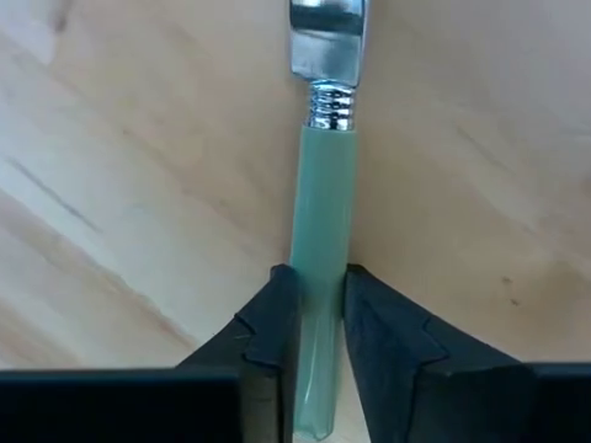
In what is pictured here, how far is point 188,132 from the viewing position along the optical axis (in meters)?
0.094

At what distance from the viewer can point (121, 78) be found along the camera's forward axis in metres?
0.093

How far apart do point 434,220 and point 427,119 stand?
2.2 centimetres

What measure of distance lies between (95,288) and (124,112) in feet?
0.179

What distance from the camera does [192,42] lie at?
8.6cm

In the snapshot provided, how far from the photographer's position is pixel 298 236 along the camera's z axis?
89 millimetres

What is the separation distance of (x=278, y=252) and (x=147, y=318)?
0.158 ft

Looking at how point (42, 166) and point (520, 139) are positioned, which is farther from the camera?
point (42, 166)

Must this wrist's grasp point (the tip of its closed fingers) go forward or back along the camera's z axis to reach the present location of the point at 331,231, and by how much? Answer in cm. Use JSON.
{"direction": "back", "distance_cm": 2.2}

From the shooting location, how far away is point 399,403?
0.067 metres

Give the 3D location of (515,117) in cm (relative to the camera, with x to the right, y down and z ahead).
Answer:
(4.3, -2.0, 7.8)

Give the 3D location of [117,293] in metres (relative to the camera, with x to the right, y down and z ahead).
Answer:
(-0.052, 0.021, 0.117)

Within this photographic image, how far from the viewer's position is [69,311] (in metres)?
0.125

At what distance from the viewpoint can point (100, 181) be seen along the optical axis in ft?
0.343

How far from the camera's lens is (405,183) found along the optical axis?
0.287ft

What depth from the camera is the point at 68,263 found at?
11.7 centimetres

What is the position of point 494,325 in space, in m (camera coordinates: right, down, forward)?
(0.047, 0.024, 0.095)

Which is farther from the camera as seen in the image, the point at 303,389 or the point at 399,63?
the point at 303,389

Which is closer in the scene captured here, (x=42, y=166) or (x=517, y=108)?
(x=517, y=108)

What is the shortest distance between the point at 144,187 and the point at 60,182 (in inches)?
1.01

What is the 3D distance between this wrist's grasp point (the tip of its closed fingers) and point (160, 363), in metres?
0.059

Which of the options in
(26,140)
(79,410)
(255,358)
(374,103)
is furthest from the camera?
(26,140)

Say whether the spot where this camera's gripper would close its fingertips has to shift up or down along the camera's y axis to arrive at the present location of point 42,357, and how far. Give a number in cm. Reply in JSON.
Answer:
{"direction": "down", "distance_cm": 2.9}

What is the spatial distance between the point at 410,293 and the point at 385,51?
0.179 feet

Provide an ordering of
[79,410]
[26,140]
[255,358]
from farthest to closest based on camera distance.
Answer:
[26,140] → [255,358] → [79,410]

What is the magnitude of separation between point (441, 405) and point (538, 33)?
6.6 centimetres

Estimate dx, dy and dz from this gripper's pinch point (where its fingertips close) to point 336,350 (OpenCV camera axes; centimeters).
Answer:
(0.1, 1.3, -1.1)
